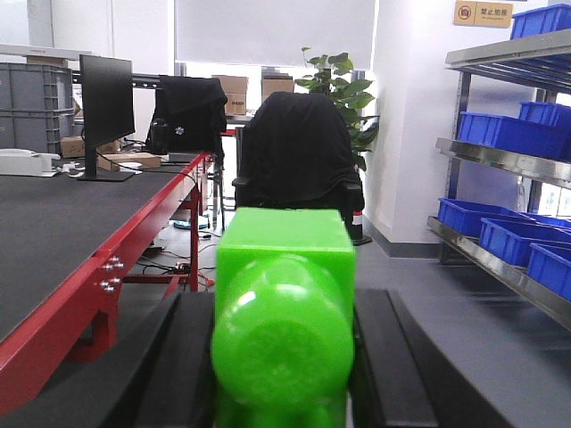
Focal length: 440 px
| the green block at (285, 302) observed depth | 0.3ft |
| farther-by the conveyor at (63, 223) vs point (288, 211) | 3.4ft |
| point (560, 59) depth (from camera) | 7.0ft |
| true distance point (288, 211) to the conveyor at (63, 223) | 3.9ft |
